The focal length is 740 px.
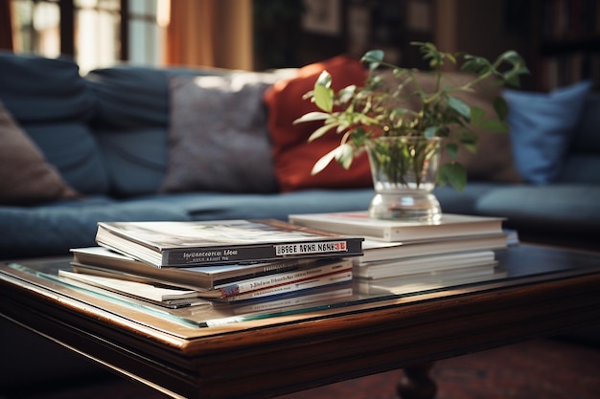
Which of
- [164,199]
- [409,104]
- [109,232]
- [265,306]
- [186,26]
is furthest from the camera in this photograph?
[186,26]

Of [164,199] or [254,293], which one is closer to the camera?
[254,293]

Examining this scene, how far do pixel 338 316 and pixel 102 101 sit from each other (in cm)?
183

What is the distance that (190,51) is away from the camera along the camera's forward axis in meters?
4.16

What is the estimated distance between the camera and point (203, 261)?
0.82 m

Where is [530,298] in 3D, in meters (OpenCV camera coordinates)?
(0.30, 0.13, 0.98)

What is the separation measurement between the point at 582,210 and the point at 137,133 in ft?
4.71

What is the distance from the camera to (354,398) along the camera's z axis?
1697 millimetres

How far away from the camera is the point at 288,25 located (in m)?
4.59

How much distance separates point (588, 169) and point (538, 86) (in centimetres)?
208

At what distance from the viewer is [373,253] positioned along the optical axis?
3.37 ft

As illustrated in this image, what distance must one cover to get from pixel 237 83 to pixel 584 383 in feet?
4.83

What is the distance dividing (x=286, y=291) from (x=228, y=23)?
12.1 ft

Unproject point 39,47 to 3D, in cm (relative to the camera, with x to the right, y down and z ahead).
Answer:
(-132, -77, 375)

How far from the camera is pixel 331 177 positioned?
2.52 meters

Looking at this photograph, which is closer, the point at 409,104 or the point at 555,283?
the point at 555,283

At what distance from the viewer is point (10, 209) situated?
1.68 m

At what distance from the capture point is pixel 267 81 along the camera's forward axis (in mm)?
2645

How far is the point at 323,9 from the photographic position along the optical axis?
480cm

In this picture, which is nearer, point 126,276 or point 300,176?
point 126,276

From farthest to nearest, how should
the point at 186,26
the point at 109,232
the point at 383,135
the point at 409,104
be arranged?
the point at 186,26
the point at 409,104
the point at 383,135
the point at 109,232

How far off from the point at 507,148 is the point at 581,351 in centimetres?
102

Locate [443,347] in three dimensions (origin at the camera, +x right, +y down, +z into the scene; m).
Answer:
(0.17, 0.18, 0.88)
